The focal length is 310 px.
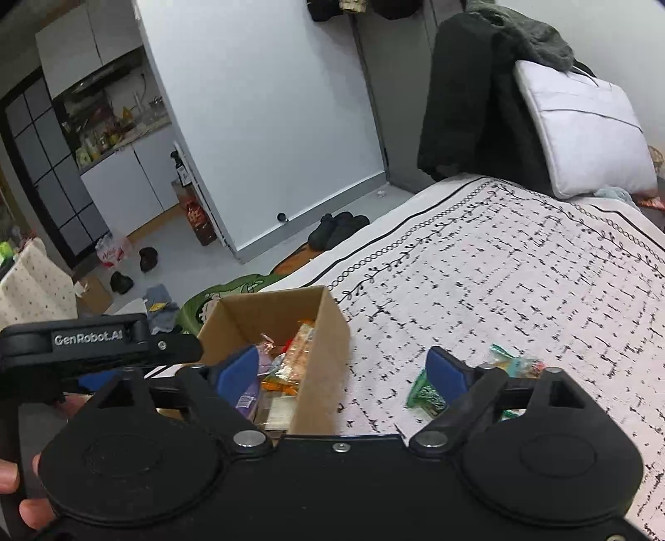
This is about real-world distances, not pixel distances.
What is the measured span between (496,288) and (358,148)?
133.4 cm

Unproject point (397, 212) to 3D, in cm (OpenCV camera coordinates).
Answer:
(10.3, -11.3, 55.8)

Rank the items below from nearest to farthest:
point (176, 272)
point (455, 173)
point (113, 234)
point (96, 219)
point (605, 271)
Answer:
point (605, 271), point (455, 173), point (176, 272), point (113, 234), point (96, 219)

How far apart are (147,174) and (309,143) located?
1474mm

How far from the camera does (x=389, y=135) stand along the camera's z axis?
1.480 metres

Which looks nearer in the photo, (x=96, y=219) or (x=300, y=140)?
(x=300, y=140)

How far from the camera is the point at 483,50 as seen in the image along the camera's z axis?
41.2 centimetres

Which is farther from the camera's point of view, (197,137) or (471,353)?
(197,137)

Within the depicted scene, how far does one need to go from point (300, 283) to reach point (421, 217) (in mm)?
237

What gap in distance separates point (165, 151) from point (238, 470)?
251.8cm

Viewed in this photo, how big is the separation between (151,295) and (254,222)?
69.6cm

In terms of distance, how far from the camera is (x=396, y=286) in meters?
0.432

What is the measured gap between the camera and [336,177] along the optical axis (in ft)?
5.009

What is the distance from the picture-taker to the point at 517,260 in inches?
15.28

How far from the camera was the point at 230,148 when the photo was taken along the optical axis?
46.48 inches

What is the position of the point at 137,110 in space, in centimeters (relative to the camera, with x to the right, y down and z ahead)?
(-175.4, -140.9, 196.2)

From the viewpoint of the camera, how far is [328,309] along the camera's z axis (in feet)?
1.046

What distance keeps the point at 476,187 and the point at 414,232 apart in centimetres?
18.0

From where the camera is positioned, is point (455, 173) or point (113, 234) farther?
point (113, 234)

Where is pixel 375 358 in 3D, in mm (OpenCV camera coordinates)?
(39, 98, 351)

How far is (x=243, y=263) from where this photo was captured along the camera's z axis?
1.436 metres

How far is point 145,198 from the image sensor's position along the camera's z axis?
2.032 metres

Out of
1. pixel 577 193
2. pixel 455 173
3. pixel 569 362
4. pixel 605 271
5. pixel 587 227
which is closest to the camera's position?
pixel 569 362
